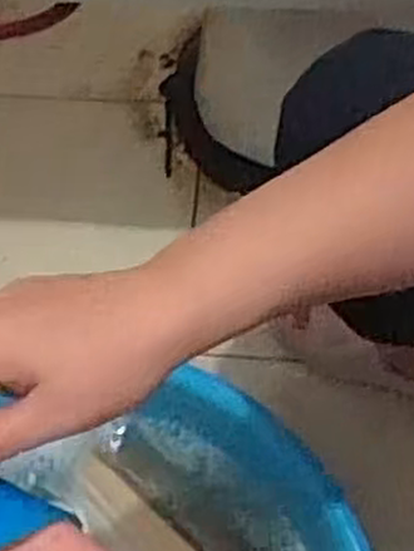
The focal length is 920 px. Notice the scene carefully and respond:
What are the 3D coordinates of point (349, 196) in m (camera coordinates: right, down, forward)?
(0.061, -0.034, 0.392)

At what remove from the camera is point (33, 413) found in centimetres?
37.0

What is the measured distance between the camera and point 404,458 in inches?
34.61

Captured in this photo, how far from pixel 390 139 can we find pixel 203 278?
0.351ft

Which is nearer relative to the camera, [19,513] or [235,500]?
[19,513]

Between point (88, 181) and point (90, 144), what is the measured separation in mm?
47

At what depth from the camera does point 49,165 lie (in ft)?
3.35

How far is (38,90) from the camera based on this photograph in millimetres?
1068

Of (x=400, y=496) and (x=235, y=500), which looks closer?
(x=235, y=500)

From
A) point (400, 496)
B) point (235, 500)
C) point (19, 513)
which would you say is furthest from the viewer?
point (400, 496)

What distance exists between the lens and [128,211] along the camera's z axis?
100.4cm

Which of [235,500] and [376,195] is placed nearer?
[376,195]

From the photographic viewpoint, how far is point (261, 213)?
15.38 inches

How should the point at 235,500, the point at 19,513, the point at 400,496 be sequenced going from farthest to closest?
the point at 400,496
the point at 235,500
the point at 19,513

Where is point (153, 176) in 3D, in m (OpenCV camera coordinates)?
(-0.060, -0.111, 1.021)

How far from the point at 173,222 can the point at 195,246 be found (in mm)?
615

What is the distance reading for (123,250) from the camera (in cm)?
101.6

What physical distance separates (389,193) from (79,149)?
27.01 inches

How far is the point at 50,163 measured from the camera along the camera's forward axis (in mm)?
1021

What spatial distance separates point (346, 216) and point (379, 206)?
1.5 cm

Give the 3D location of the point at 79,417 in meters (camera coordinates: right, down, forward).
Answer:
(-0.050, 0.055, 0.371)

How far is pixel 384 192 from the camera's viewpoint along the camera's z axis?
1.285ft
